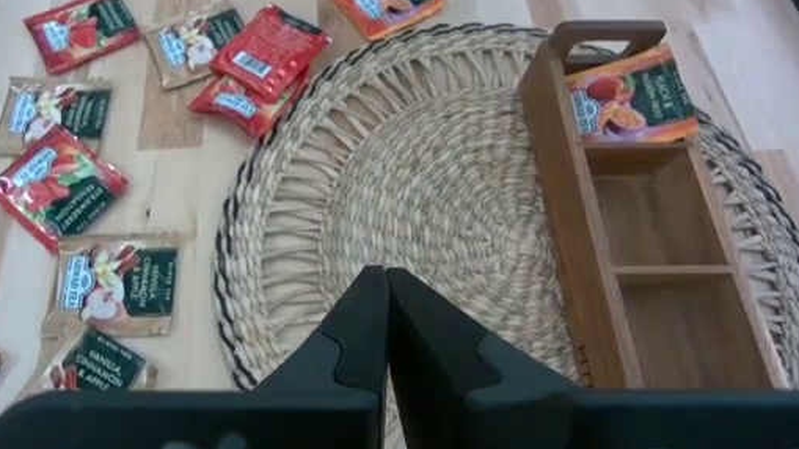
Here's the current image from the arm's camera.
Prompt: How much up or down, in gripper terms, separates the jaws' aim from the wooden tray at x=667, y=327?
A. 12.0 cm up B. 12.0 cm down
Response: B

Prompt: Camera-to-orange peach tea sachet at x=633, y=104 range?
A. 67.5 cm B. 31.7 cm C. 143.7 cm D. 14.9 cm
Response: B

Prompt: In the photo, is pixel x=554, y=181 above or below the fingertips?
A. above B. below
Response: A

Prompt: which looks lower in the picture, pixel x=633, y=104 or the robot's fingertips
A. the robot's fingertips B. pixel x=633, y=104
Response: A

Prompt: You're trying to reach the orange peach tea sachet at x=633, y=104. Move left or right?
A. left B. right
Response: B

